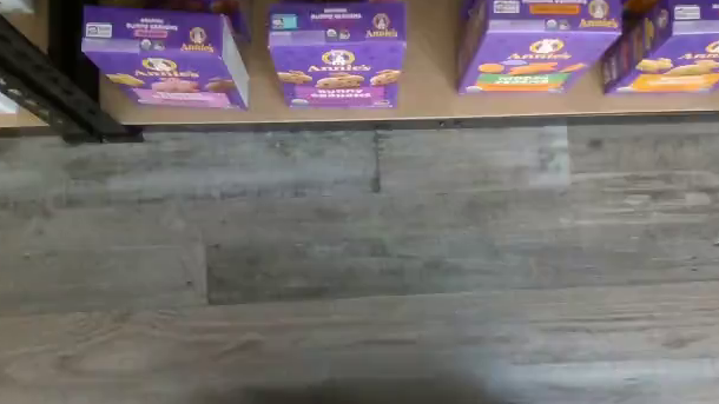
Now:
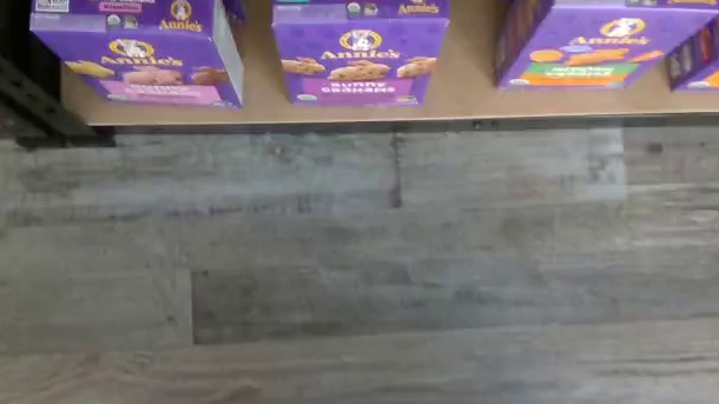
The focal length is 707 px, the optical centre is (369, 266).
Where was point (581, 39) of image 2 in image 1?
[516, 55]
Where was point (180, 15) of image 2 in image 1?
[197, 40]
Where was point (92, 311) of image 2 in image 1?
[125, 277]
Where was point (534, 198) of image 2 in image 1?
[492, 184]
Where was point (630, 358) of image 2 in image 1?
[571, 318]
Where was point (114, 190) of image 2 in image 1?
[143, 177]
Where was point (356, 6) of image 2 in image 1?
[333, 32]
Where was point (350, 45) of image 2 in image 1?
[330, 61]
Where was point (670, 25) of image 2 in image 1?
[583, 44]
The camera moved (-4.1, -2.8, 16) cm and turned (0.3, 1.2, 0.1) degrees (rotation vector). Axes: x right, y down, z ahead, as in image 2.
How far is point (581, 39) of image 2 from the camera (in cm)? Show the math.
Match in image 1: (516, 55)
Lens distortion: small
With the camera's turn undone = (516, 55) rotated by (-0.3, -1.2, -0.1) degrees = (500, 60)
Shift in x = 500 − 581 = -81 px
Pixels from centre = 500 − 369 = 131 px
Depth = (focal length × move right − pixels from centre × move ahead) / shift = (707 × (-4.1) − 131 × 16) / (-81) = (-2898.7 − 2096) / (-81) = -4994.7 / (-81) = 61.7 cm
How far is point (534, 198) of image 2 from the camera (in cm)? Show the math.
Match in image 1: (492, 184)
Lens distortion: small
With the camera's turn undone = (492, 184) rotated by (-0.3, -1.2, -0.1) degrees = (477, 188)
Shift in x = 477 − 534 = -57 px
Pixels from centre = 477 − 369 = 108 px
Depth = (focal length × move right − pixels from centre × move ahead) / shift = (707 × (-4.1) − 108 × 16) / (-57) = (-2898.7 − 1728) / (-57) = -4626.7 / (-57) = 81.2 cm
